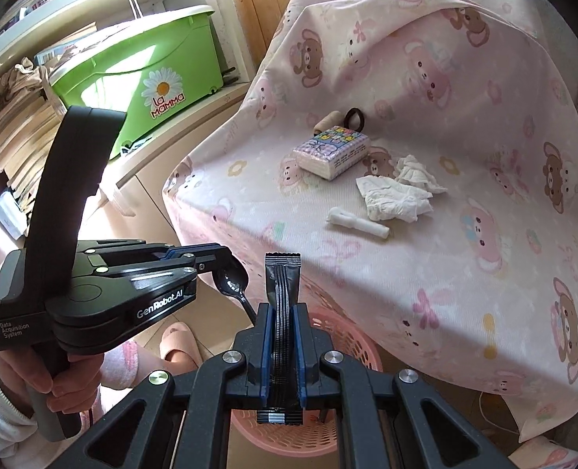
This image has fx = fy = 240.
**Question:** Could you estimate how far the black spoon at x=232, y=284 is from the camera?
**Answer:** It's roughly 19.2 cm from the lens.

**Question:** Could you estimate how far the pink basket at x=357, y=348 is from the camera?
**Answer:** It's roughly 36.2 cm from the lens.

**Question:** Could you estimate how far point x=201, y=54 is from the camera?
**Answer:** It's roughly 47.6 cm from the lens.

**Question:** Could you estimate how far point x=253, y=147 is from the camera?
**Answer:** It's roughly 33.3 cm from the lens.

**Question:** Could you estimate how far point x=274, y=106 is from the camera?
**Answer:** It's roughly 33.6 cm from the lens.

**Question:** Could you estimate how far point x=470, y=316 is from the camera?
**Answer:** It's roughly 12.7 cm from the lens.

